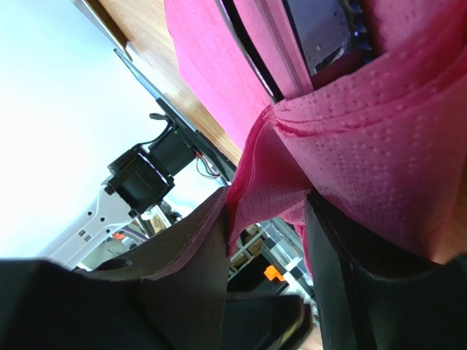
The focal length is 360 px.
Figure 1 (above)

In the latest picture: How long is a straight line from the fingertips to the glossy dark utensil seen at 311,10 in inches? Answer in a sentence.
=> That's about 3.9in.
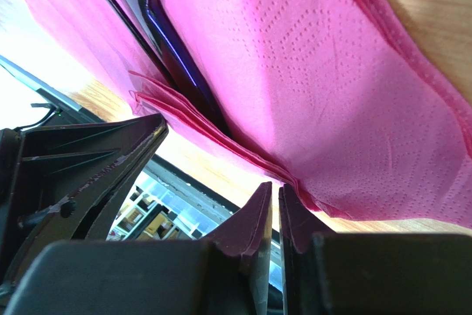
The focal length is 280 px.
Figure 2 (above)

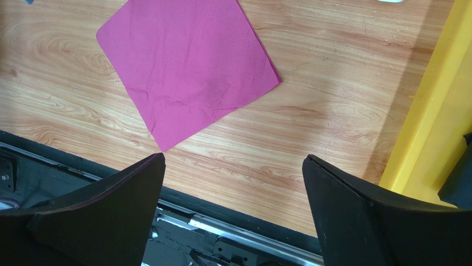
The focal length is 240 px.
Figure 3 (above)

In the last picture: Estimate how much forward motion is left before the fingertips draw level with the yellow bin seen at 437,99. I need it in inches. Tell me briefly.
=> Something like 2.6in.
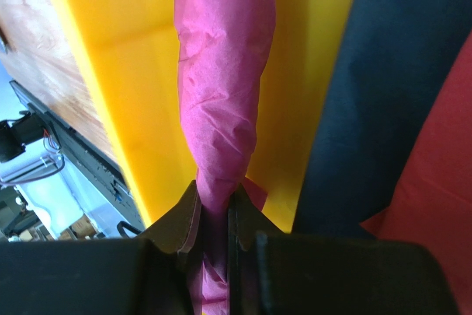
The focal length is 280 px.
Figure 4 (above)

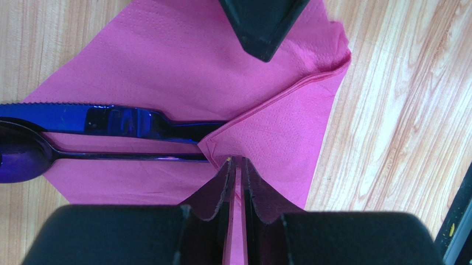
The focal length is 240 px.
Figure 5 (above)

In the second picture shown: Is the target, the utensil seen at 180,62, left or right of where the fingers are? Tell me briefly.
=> Going by the photo, left.
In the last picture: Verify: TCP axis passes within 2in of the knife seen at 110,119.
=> No.
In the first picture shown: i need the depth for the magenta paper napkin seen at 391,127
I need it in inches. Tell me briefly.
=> About 2.3in from the camera.
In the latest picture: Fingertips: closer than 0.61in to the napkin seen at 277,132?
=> No.
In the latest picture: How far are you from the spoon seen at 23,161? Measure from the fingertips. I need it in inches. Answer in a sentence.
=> The fingertips are 5.0in from the spoon seen at 23,161.
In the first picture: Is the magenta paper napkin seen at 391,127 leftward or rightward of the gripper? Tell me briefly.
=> Right, as far as I can tell.
